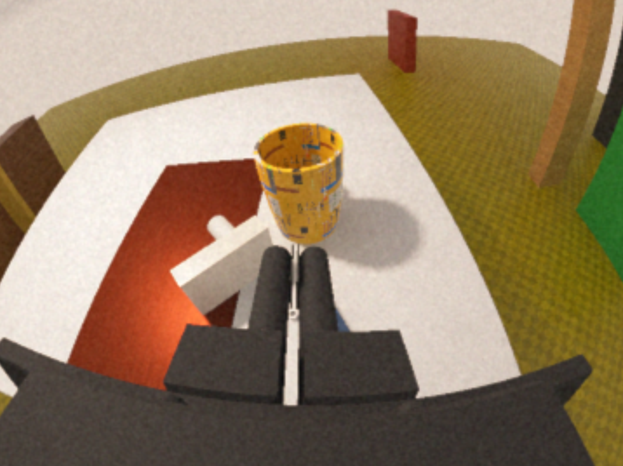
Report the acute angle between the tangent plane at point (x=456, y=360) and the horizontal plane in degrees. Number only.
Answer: 0
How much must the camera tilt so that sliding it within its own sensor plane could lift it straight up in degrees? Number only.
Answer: 49
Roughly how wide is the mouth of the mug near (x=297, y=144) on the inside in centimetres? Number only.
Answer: 8.6
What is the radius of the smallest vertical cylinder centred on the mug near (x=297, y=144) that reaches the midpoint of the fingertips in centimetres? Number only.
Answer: 21.4
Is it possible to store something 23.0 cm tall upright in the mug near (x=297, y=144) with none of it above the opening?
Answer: No
